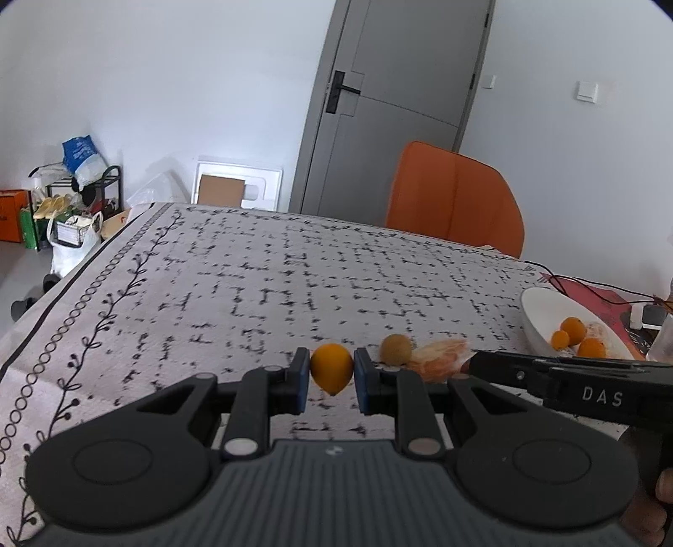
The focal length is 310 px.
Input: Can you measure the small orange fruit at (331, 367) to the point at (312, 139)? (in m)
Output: 1.571
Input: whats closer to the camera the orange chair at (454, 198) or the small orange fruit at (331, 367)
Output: small orange fruit
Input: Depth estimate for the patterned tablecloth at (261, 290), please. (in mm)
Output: 281
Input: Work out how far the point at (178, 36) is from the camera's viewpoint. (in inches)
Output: 42.4
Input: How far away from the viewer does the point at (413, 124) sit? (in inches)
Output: 59.7
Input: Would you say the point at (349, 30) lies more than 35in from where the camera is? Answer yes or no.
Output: yes
